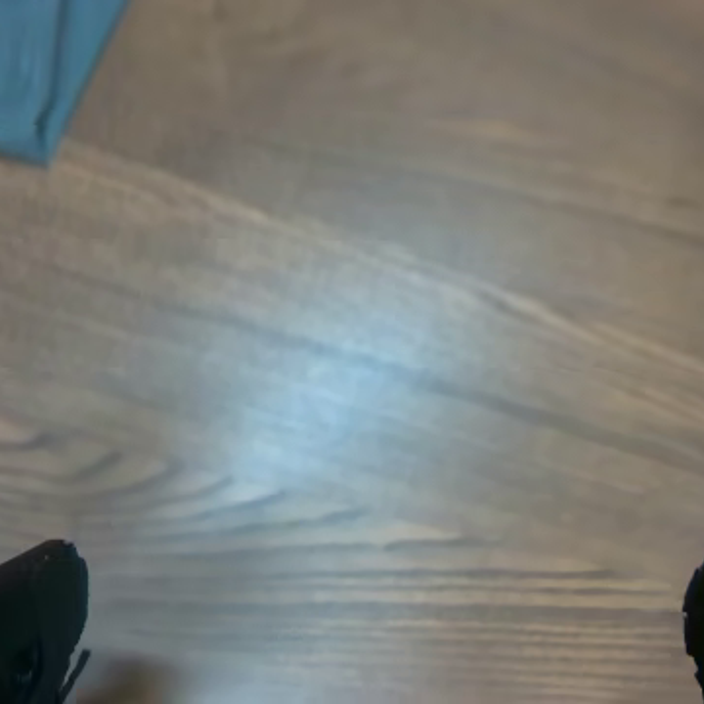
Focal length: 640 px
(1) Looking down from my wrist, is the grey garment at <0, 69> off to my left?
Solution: yes
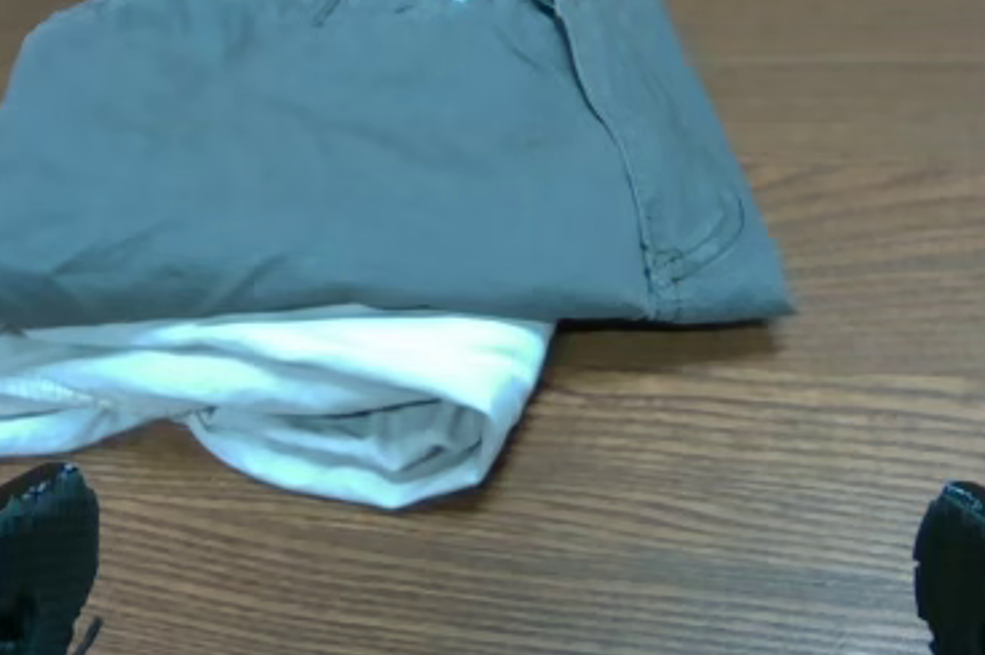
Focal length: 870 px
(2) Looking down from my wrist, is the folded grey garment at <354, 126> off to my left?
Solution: yes
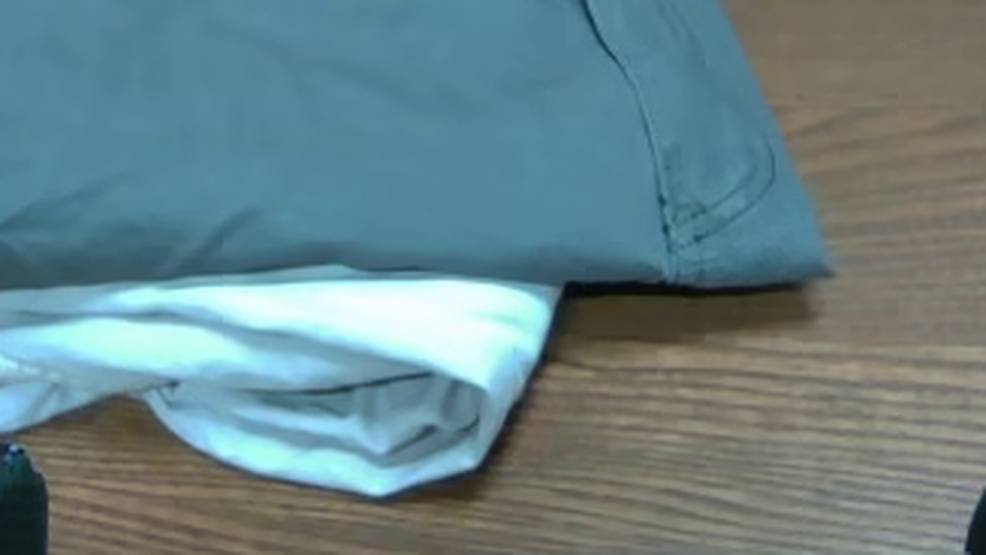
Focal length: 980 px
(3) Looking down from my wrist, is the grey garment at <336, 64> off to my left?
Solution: yes
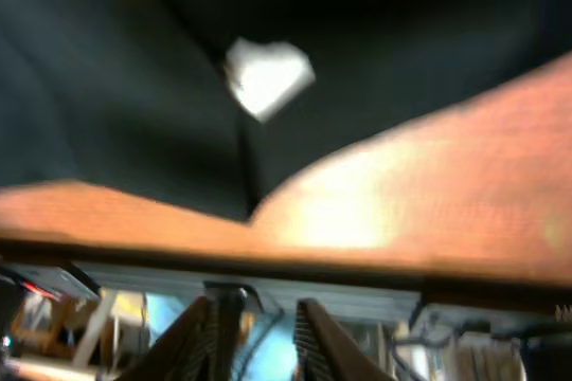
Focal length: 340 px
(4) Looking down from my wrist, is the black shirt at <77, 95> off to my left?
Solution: yes
